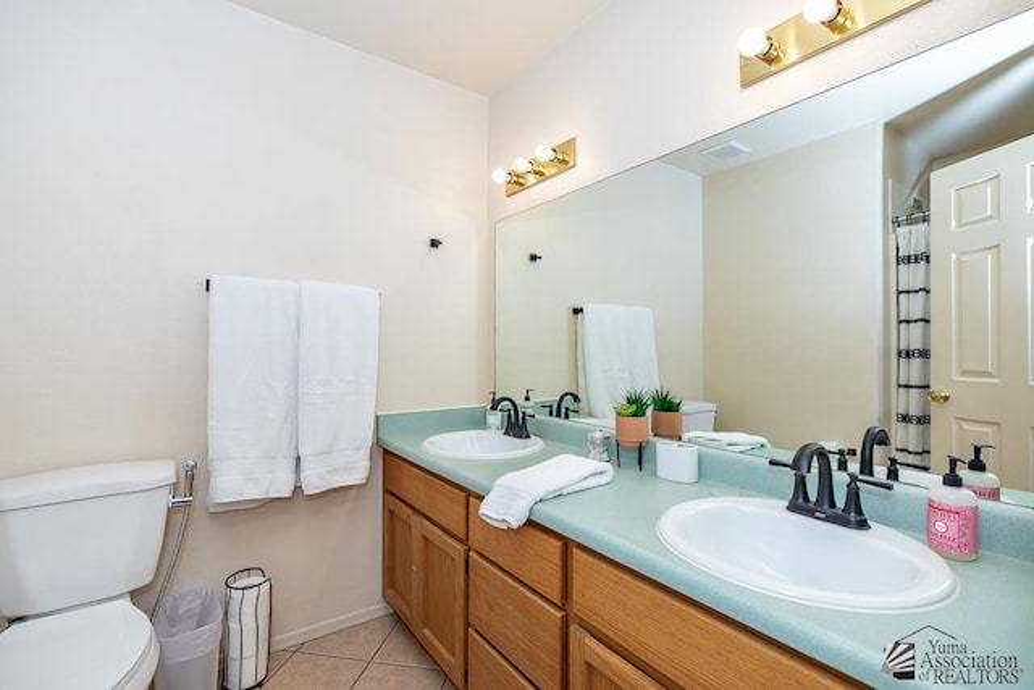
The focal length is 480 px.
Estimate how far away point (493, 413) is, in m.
2.14
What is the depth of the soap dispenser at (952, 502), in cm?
87.3
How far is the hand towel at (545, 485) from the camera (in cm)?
122.9
